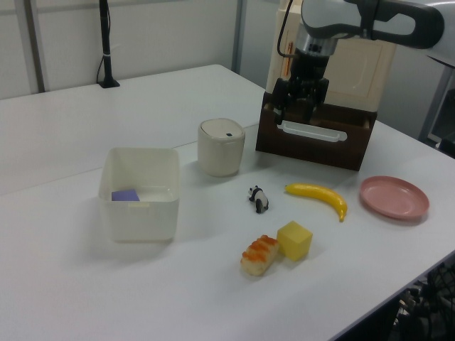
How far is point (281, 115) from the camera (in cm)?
96.6
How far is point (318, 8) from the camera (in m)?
0.73
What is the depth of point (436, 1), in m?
0.64
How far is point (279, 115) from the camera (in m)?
0.97
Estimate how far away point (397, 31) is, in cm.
65.6
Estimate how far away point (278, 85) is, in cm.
93.2
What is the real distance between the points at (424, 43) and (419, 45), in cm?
0.7
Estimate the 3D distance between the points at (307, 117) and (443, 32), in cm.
43.0
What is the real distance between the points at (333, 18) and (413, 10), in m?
0.13
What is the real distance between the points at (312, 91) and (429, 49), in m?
0.34
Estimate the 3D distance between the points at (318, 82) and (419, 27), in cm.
35.2
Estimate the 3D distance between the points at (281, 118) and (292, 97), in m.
0.05
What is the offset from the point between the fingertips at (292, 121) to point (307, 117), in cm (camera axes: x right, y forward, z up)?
3.8, 1.9, 1.1
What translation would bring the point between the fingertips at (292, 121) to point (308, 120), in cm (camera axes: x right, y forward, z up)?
4.0, 1.8, 0.4
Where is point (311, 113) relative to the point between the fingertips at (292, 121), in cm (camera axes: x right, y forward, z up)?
4.5, 0.8, 1.9
